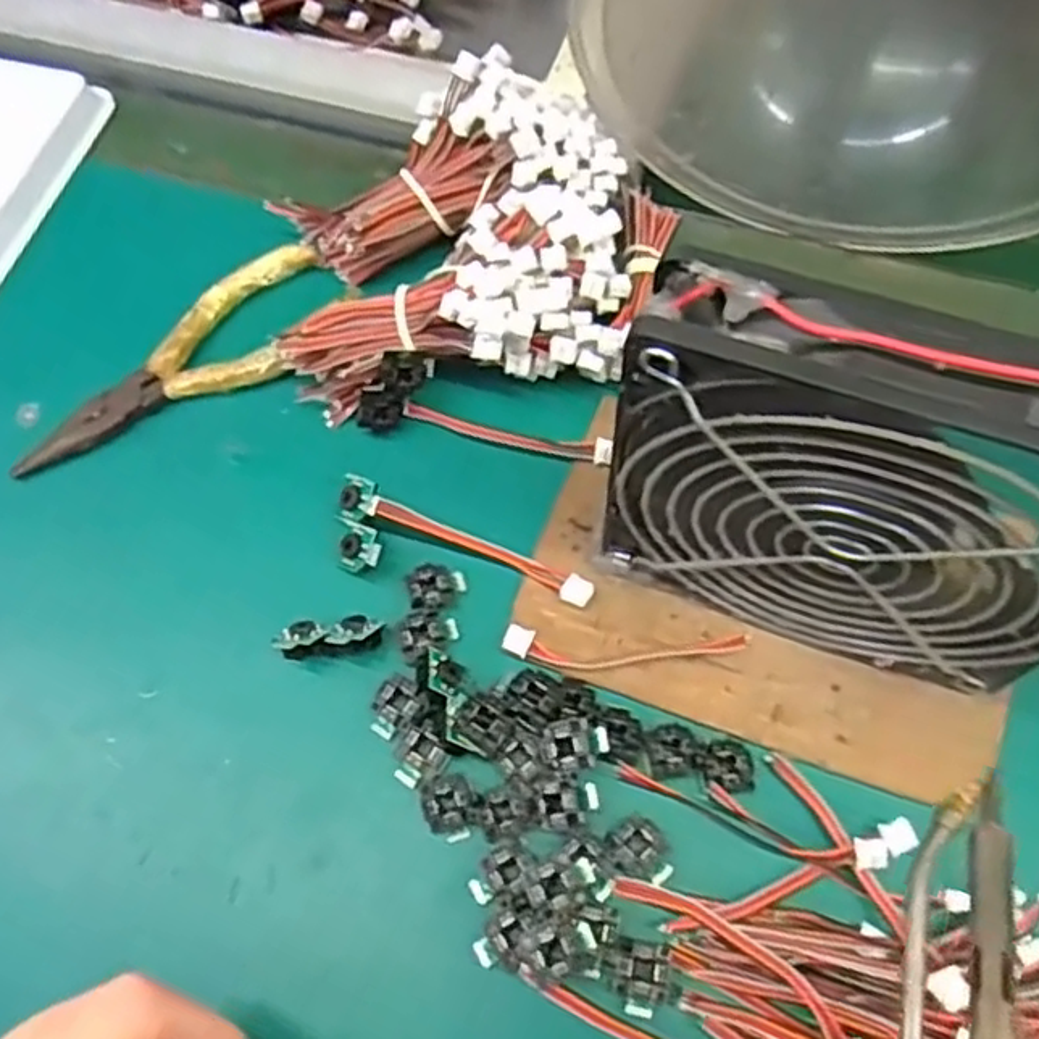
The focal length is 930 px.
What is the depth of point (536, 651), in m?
0.28
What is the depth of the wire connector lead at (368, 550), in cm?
29.3
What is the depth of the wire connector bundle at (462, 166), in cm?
33.7
